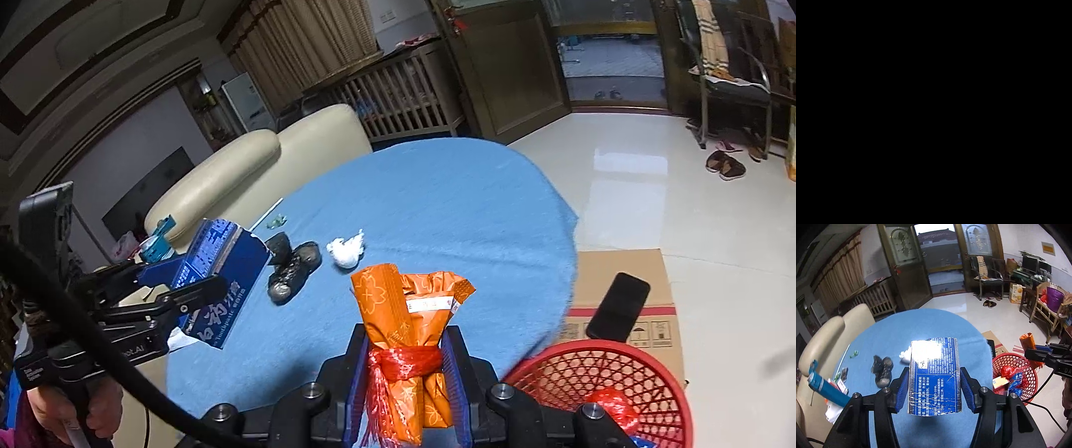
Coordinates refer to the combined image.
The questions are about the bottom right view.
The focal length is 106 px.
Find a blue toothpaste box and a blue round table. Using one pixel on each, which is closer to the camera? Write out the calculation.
Blue toothpaste box: pixel (935, 375), depth: about 10.5 cm
Blue round table: pixel (893, 334), depth: about 56.5 cm
Compare the depths: 10.5 < 56.5
Closer: blue toothpaste box
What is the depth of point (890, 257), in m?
1.244
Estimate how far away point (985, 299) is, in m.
1.961
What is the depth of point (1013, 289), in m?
1.490
